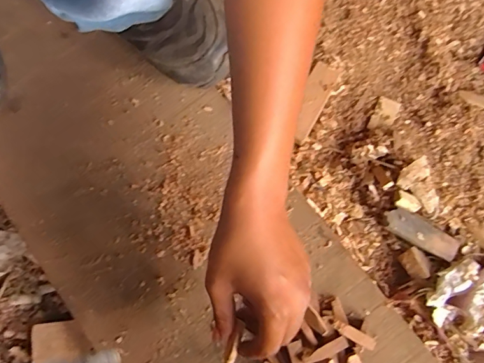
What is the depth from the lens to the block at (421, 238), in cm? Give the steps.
Edges: (384, 212), (457, 252)
Actual size across the line of sight ~ 9.6 cm
Size in the image = sqrt((457 - 384)**2 + (252 - 212)**2) = 83 px
Focal length ~ 410 px
Distance from the camera = focal length * actual size / size in the image = 410 * 9.6 / 83 = 47.4 cm
